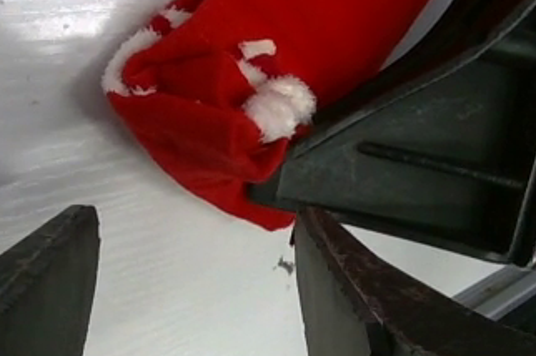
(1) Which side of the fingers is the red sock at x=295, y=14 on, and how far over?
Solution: 28 mm to the right.
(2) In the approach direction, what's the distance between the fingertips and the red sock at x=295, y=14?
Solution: 68 mm.
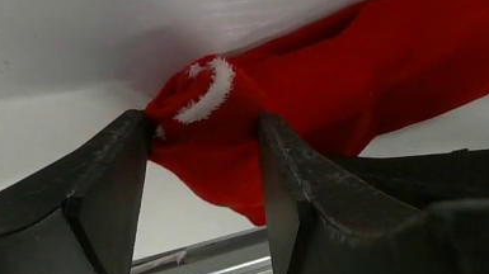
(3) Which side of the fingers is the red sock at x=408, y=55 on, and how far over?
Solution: 76 mm to the right.
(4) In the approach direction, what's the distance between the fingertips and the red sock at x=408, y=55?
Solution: 38 mm.
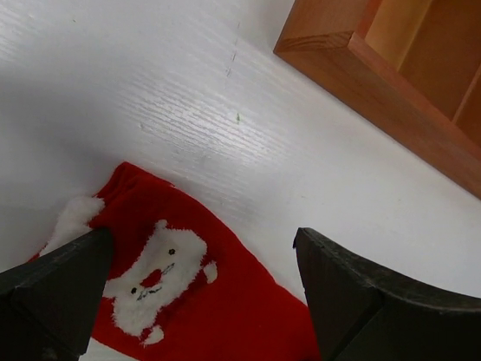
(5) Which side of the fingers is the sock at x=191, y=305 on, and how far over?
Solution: 7 mm to the left.
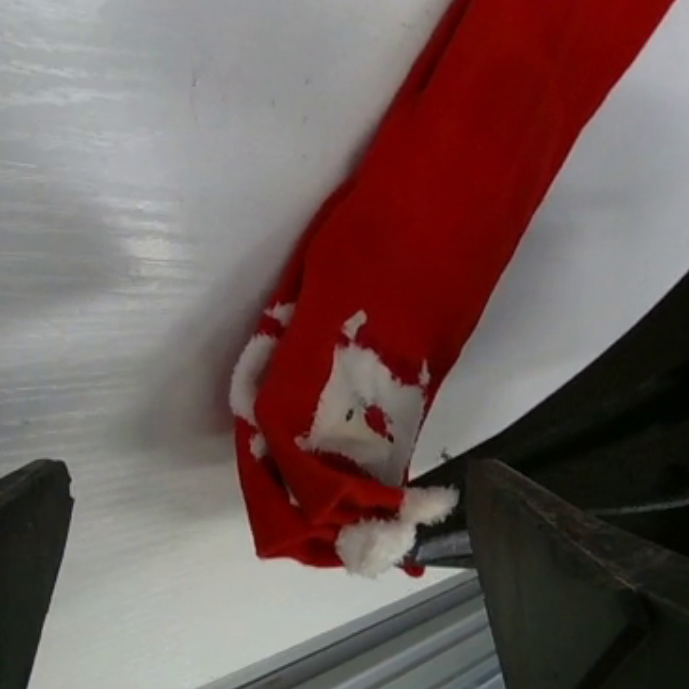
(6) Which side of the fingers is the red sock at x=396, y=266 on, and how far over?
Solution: 34 mm to the right.
